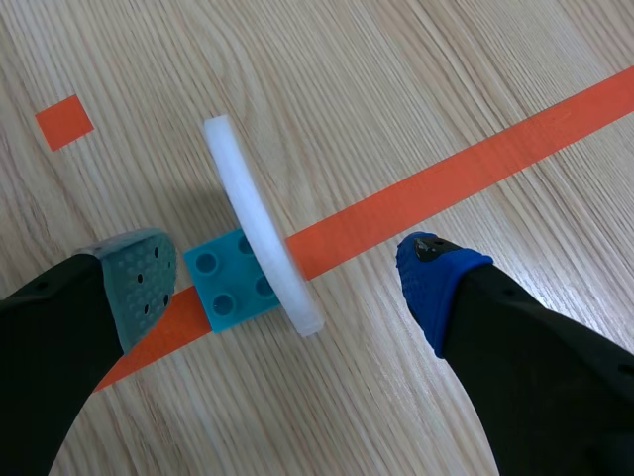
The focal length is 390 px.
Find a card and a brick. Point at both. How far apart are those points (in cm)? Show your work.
Card: pixel (260, 229), depth ≈ 7.9 cm
Brick: pixel (229, 287), depth ≈ 14.0 cm
Offset in the image plane ≈ 2.9 cm
Depth offset = 14.0 − 7.9 = 6.1 cm
Straight-line distance = √(offset in the image plane² + depth offset²) = √(2.9² + 6.1²) = 6.8 cm
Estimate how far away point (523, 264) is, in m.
0.168
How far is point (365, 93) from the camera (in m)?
0.182
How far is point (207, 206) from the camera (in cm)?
16.8
